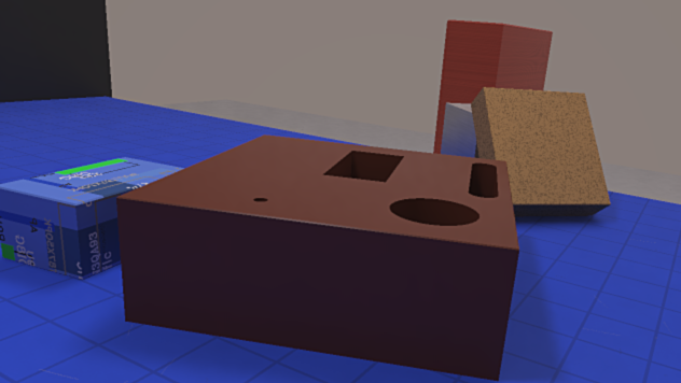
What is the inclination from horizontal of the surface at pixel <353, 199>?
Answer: 0°
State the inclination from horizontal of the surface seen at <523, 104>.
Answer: 52°
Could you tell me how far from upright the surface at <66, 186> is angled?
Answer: 90°
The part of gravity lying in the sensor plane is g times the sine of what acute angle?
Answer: 74°
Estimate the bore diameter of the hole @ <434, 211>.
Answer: 4cm
